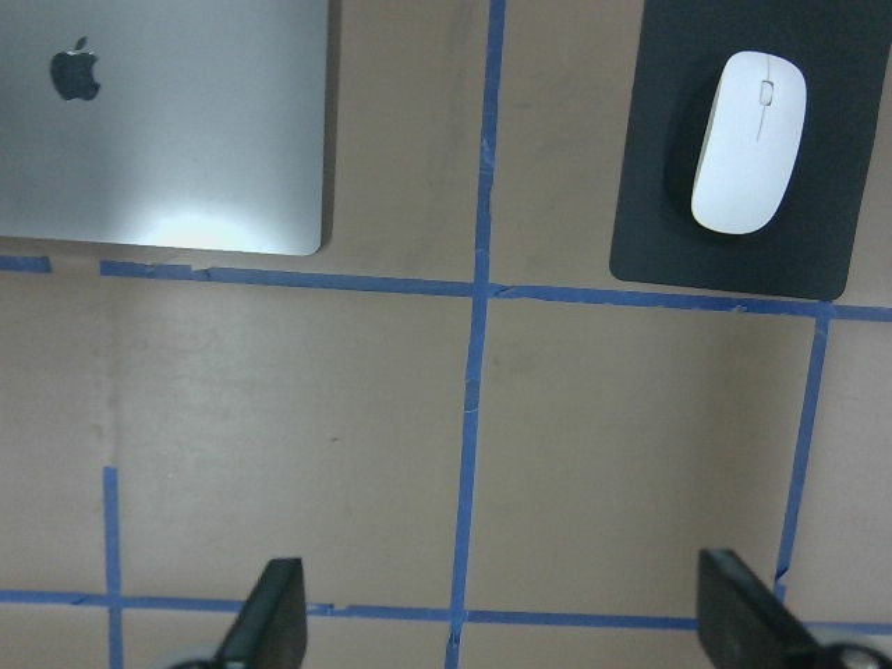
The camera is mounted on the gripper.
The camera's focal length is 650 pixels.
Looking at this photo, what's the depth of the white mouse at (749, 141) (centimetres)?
Roughly 39.9 cm.
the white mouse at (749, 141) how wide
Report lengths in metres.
The white mouse at (749, 141): about 0.060 m.
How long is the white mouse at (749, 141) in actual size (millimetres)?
close to 111 mm
